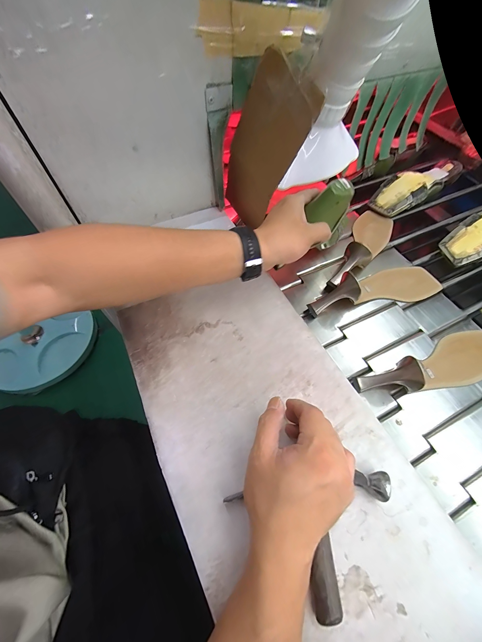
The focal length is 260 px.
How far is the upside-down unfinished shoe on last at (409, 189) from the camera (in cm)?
60.2
